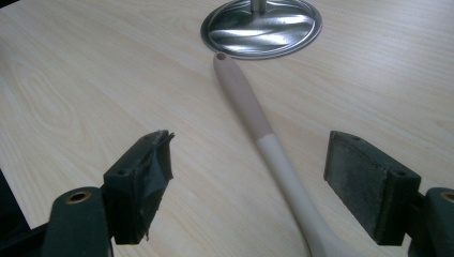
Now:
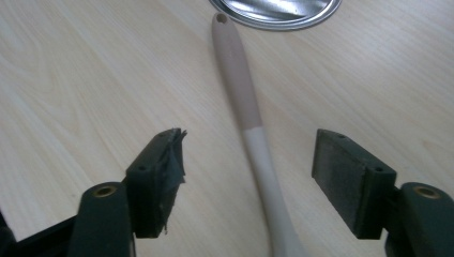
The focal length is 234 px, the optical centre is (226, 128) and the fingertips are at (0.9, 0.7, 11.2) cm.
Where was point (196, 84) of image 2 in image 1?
[207, 112]
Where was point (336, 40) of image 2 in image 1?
[326, 54]
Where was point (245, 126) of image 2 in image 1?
[257, 136]
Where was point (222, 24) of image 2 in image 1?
[222, 60]
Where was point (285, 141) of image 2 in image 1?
[299, 145]
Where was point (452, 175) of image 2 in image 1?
out of view
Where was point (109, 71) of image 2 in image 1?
[132, 115]
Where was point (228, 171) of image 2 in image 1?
[249, 180]
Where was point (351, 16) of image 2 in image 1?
[334, 34]
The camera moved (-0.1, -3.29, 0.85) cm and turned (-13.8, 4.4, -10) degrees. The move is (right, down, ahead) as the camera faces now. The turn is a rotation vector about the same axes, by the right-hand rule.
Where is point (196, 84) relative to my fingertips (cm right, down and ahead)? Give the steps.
Match in image 1: (207, 112)
Lens distortion: small
With the camera's turn undone = (207, 112) rotated by (13.8, -4.4, 10) degrees = (196, 48)
Disparity in y = 48 − 84 = -36 px
Pixels from centre = 48 − 128 = -80 px
Depth = (focal length × move down − pixels from centre × move ahead) / disparity = (234 × (-3.29) − (-80) × 0.85) / (-36) = (-769.86 − (-68)) / (-36) = -701.86 / (-36) = 19.5 cm
Right of the camera = (x − centre x) × depth / focal length = (196 − 226) × 19.5 / 234 = -2.5 cm
Down from the camera = (y − centre y) × depth / focal length = (84 − 128) × 19.5 / 234 = -3.7 cm
From the fingertips = (right, down, depth) − fingertips = (-2.5, -3.7, 19.5) − (0.9, 0.7, 11.2) = (-3.4, -4.4, 8.3) cm
Between the fingers? no
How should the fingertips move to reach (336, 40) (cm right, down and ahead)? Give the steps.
Match in image 1: (326, 54)
Lens distortion: small
With the camera's turn undone = (326, 54) rotated by (13.8, -4.4, 10) degrees = (331, 9)
Disparity in y = 9 − 40 = -31 px
Pixels from centre = 9 − 128 = -119 px
Depth = (focal length × move down − pixels from centre × move ahead) / disparity = (234 × (-3.29) − (-119) × 0.85) / (-31) = (-769.86 − (-101.15)) / (-31) = -668.71 / (-31) = 21.6 cm
Right of the camera ≈ 10.3 cm
Down from the camera ≈ -8.2 cm
From the fingertips = (right, down, depth) − fingertips = (10.3, -8.2, 21.6) − (0.9, 0.7, 11.2) = (9.4, -8.9, 10.4) cm
Between the fingers? no
